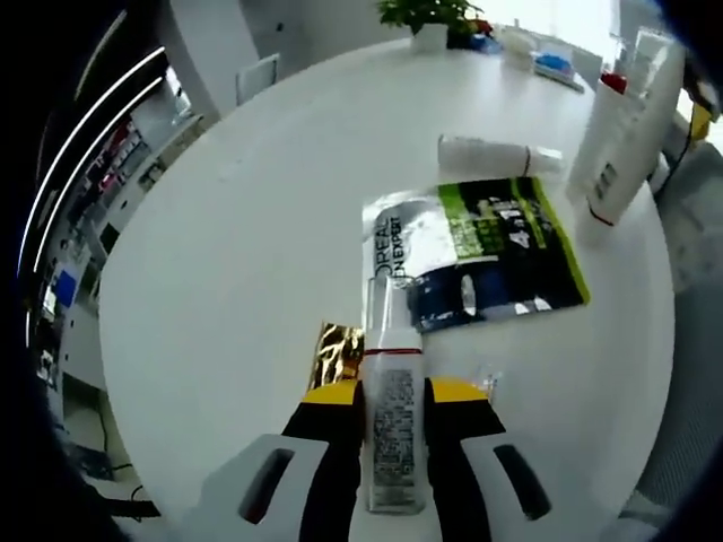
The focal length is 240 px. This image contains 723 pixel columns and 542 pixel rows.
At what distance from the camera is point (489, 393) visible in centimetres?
11.4

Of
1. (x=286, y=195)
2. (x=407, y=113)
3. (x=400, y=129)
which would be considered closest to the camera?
(x=286, y=195)

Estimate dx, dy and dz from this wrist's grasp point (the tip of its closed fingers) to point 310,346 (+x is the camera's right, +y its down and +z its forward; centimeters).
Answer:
(-4.6, -0.6, 2.1)

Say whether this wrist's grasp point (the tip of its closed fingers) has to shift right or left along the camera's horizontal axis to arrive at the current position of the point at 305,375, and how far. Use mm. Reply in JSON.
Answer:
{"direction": "left", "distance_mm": 47}

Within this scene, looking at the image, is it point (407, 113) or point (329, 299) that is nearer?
point (329, 299)

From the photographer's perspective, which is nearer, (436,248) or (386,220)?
(436,248)

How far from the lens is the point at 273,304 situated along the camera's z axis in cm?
16.4

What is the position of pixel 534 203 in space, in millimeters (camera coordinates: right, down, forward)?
(125, -61, 164)

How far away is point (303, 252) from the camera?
18.2 centimetres

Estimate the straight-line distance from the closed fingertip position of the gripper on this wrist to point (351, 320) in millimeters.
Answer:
39

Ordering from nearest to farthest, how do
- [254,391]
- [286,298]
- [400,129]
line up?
1. [254,391]
2. [286,298]
3. [400,129]

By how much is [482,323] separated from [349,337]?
0.082m

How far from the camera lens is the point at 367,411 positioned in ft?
0.307

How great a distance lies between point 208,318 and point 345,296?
134 millimetres

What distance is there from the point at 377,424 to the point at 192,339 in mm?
188

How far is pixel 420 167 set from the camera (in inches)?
8.17

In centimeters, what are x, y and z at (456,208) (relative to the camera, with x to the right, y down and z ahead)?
(5.6, -5.4, 17.5)

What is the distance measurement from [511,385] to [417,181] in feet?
0.575

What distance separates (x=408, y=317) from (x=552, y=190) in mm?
185

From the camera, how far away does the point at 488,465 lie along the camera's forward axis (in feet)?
0.151

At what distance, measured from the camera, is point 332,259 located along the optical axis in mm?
174

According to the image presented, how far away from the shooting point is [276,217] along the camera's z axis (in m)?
0.210

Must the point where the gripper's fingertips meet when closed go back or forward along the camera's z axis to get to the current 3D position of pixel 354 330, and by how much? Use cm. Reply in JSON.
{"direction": "forward", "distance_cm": 2.1}

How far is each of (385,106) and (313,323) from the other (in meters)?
0.327

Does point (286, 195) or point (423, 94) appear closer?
point (286, 195)

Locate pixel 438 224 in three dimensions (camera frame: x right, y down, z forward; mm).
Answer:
(40, -40, 171)

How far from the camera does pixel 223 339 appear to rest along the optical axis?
0.157 m
